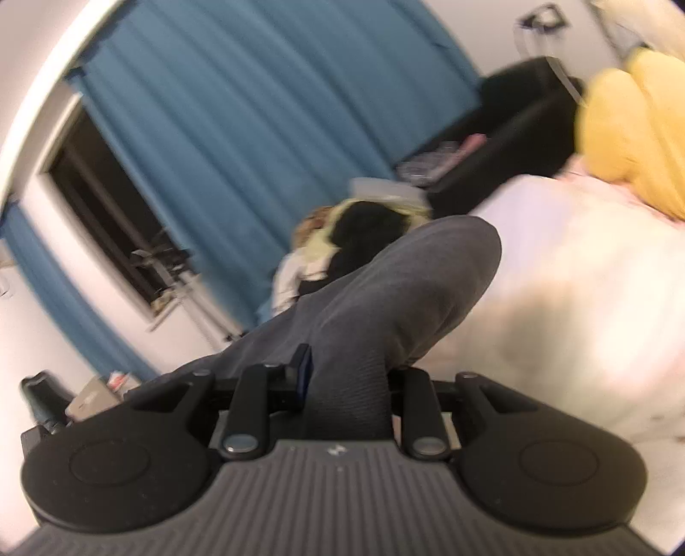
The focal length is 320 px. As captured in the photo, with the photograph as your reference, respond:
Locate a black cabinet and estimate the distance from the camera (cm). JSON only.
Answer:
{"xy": [514, 120], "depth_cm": 74.3}

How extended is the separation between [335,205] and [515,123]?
37.16 inches

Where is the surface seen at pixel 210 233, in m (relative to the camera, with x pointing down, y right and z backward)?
(-0.225, -0.635, -1.515)

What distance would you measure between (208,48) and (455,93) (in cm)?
123.8

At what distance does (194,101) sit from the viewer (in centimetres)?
127.3

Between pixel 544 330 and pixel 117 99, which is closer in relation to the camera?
pixel 544 330

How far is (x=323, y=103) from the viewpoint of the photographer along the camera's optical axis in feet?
4.32

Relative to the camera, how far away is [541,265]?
0.33 m

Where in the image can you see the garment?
(398, 295)

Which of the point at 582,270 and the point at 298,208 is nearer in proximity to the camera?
the point at 582,270

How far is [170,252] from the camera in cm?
120.7

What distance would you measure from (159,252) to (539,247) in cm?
143.4

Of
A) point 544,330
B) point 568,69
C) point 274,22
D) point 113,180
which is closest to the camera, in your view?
point 544,330

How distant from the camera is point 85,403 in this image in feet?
3.68

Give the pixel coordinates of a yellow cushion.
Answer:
(634, 128)

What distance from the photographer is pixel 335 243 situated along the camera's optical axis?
1131mm

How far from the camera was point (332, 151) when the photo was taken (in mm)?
1399

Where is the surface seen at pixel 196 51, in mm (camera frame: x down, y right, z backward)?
(-1118, -691, -1166)

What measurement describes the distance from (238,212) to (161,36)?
109.9 cm

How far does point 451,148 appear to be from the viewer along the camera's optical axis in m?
1.25
